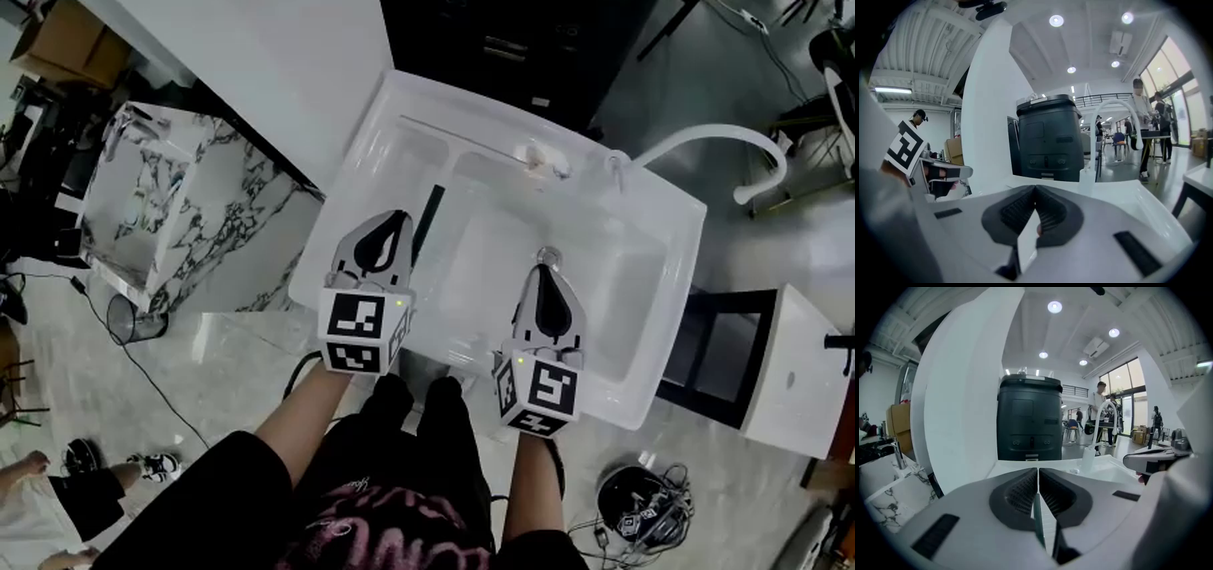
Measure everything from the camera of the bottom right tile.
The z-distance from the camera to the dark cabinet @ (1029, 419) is 0.6 meters.
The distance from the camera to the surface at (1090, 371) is 5.1 meters.
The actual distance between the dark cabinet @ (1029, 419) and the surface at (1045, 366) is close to 6.2 meters.
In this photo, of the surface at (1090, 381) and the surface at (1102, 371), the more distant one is the surface at (1090, 381).
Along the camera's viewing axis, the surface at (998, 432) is 0.6 meters out.
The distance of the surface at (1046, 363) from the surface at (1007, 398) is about 6.1 meters.
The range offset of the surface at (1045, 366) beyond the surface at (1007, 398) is 4.5 meters.
